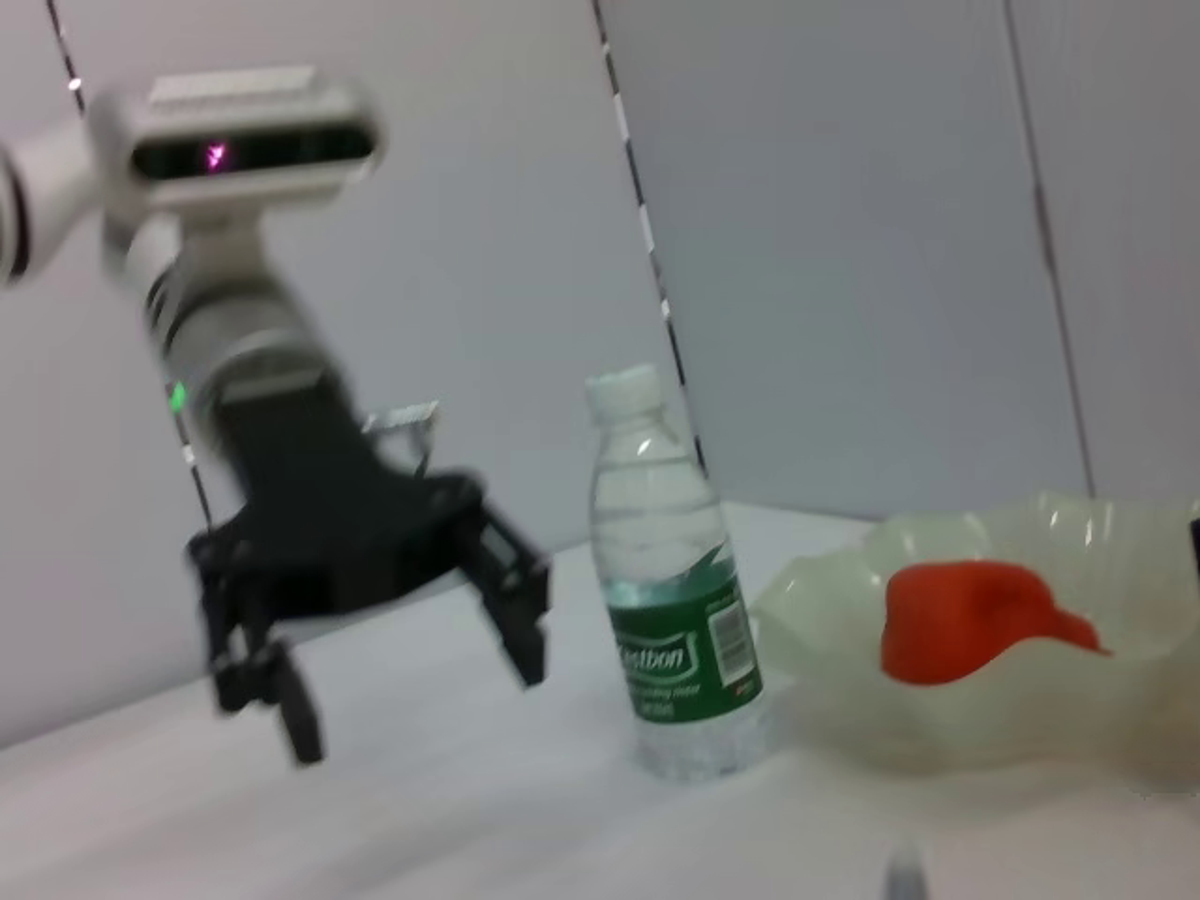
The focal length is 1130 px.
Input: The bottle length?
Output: 0.175m
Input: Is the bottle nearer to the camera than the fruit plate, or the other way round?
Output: The bottle
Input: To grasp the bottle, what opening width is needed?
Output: 0.058m
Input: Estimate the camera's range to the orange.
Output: 0.459m
